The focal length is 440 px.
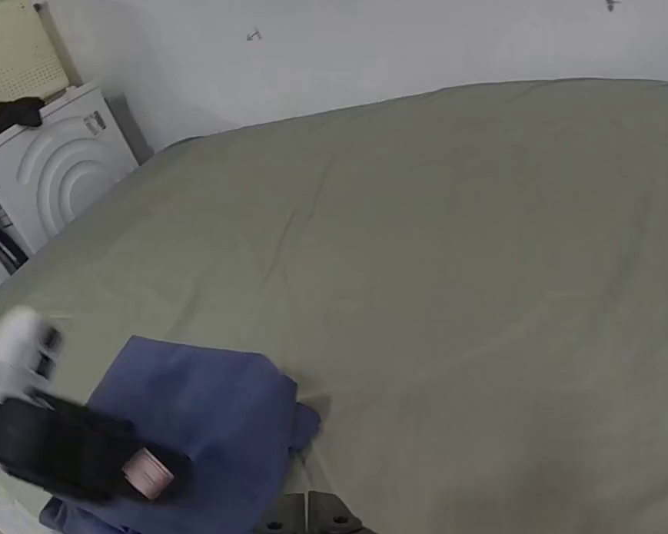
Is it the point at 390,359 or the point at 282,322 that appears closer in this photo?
the point at 390,359

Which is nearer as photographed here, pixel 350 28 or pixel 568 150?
pixel 568 150

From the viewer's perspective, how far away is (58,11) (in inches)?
52.29

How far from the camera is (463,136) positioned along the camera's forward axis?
72.6 cm

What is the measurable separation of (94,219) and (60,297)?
38.2 centimetres

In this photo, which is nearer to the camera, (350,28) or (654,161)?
(654,161)

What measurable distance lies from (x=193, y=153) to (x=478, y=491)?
118.6 centimetres

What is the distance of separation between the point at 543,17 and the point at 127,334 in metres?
1.129

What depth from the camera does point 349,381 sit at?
0.364m

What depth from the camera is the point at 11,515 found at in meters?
0.360

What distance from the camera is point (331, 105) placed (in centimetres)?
126.2

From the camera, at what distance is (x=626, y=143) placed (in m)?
0.564

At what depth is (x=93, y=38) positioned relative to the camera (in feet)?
4.486

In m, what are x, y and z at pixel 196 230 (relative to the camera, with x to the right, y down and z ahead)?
(-0.233, -0.066, 0.720)

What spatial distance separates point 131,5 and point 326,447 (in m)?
1.564

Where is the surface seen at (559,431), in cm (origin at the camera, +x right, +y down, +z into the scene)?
(16.1, 11.1, 26.8)

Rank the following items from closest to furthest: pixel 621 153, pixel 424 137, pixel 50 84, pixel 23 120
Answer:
pixel 621 153 → pixel 424 137 → pixel 23 120 → pixel 50 84

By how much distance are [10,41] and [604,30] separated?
1.865 meters

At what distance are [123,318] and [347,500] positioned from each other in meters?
0.428

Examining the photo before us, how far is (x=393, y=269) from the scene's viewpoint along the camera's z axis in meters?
0.471

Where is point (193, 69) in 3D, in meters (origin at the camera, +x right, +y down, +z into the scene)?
(-0.460, -0.678, 1.341)

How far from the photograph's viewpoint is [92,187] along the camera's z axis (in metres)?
1.317

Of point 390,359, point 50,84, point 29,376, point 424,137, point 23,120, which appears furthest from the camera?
point 50,84
